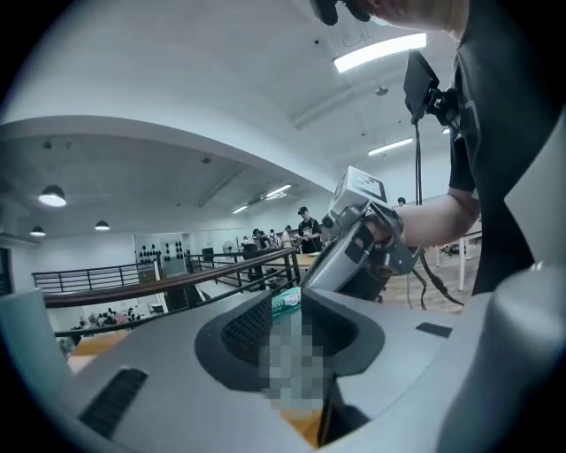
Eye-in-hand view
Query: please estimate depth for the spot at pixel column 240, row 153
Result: 1330 millimeters
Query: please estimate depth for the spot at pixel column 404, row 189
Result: 3334 millimeters
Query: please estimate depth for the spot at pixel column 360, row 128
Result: 2642 millimeters
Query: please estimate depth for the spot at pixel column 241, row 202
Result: 5873 millimeters
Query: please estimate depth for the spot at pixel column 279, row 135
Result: 1968 millimeters
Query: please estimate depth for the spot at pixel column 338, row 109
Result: 2017 millimeters
